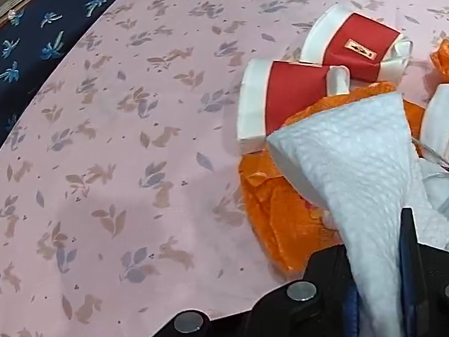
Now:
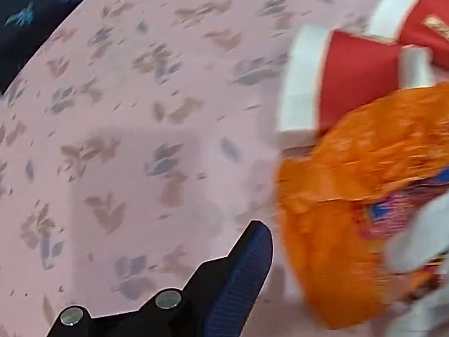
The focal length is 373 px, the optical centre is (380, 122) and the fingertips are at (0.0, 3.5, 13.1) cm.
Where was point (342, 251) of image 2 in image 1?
[292, 217]
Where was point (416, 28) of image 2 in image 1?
[340, 51]
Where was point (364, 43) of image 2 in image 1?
[300, 68]
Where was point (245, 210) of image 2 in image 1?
[219, 203]
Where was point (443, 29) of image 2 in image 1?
[362, 49]
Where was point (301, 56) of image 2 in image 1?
[250, 83]
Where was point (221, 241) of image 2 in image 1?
[203, 227]
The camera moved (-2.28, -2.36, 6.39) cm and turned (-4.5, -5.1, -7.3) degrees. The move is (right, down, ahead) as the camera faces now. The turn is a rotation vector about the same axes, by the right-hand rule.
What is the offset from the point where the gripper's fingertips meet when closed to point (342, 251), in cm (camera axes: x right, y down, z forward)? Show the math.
In image 1: (292, 217)
Lens distortion: small
With the camera's turn undone = (292, 217) rotated by (4.5, 5.1, 7.3) degrees = (318, 176)
Disparity in y = 176 - 251 = -75 px
Pixels from centre = 176 - 122 = 54 px
Depth = (focal length * move down - pixels from centre * move ahead) / disparity = (373 * (-2.36) - 54 * 6.39) / (-75) = (-880.28 - 345.06) / (-75) = -1225.34 / (-75) = 16.3 cm
Right of the camera ≈ -1.7 cm
Down from the camera ≈ 5.9 cm
Offset = (right, down, depth) - fingertips = (-1.7, 5.9, 16.3) - (0.0, 3.5, 13.1) = (-1.7, 2.4, 3.2) cm
Between the fingers? no
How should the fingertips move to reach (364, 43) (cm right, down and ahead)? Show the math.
In image 1: (300, 68)
Lens distortion: too large to triangulate
Depth ≈ 23.0 cm
Right of the camera = (x - centre x) * depth / focal length = (364 - 380) * 23.0 / 373 = -1.0 cm
Down from the camera = (y - centre y) * depth / focal length = (43 - 122) * 23.0 / 373 = -4.9 cm
Offset = (right, down, depth) - fingertips = (-1.0, -4.9, 23.0) - (0.0, 3.5, 13.1) = (-1.0, -8.4, 9.9) cm
Between the fingers? no
